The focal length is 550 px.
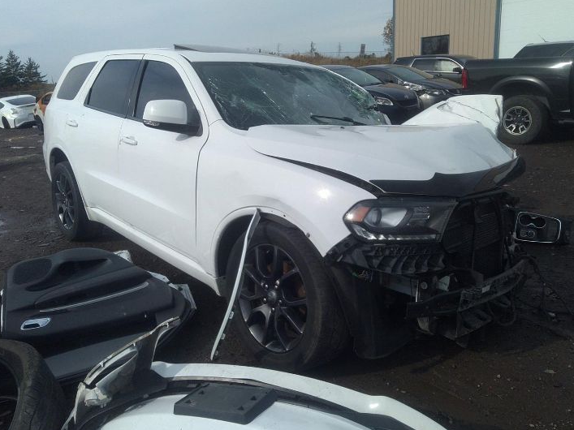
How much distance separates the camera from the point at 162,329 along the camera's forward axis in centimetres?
193

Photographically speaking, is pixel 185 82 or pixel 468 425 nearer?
pixel 468 425

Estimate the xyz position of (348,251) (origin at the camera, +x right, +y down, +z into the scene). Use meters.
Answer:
(0.29, 0.17, 2.58)

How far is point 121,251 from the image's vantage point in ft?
14.2

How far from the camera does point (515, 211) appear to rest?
332 centimetres

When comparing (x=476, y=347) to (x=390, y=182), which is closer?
(x=390, y=182)

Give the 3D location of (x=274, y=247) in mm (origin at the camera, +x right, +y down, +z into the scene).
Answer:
(-70, 173, 2992)

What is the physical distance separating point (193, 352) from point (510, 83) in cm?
864

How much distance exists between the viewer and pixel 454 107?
13.4ft

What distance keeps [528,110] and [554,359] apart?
7.76 m

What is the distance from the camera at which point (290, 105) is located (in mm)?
3892

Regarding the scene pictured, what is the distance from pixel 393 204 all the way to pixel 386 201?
0.12ft

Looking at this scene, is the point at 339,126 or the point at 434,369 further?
the point at 339,126

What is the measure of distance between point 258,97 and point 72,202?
100 inches

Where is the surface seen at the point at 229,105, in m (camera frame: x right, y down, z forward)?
(-0.38, -0.72, 3.64)

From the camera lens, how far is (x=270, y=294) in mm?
3063

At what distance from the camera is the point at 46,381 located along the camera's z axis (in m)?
2.10

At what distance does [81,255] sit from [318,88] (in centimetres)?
215

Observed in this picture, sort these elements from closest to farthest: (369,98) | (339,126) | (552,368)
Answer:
(552,368)
(339,126)
(369,98)

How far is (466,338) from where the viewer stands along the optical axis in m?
3.04

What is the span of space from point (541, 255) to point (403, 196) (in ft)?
9.39

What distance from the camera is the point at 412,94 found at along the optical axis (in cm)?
1085

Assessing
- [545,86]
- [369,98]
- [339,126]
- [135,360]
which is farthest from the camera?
[545,86]
